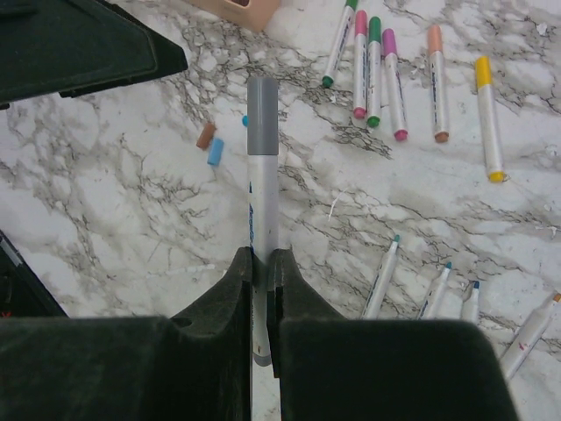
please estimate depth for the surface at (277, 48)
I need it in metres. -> Around 0.408 m
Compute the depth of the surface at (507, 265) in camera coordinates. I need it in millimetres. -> Around 298 mm
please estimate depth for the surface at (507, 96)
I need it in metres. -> Around 0.324 m
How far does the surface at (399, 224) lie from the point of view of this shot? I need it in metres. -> Around 0.331 m
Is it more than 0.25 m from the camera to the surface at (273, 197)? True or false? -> False
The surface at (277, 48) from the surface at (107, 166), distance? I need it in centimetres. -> Around 26.5 cm
